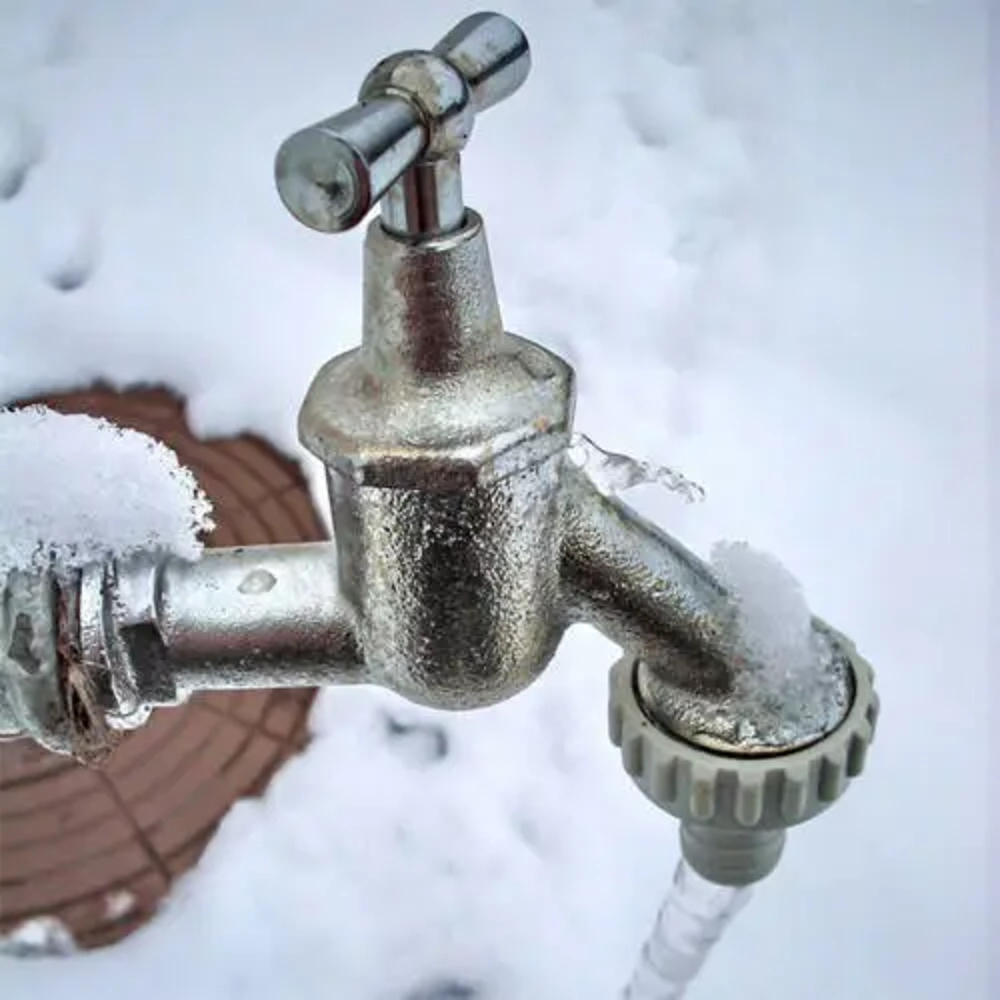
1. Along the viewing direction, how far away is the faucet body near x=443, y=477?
273 mm
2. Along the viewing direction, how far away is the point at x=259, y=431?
428 mm
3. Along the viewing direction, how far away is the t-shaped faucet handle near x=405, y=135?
245 mm
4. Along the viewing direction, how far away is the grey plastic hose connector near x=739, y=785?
315 mm
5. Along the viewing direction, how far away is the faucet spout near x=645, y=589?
303 mm
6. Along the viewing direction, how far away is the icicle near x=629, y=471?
337 mm
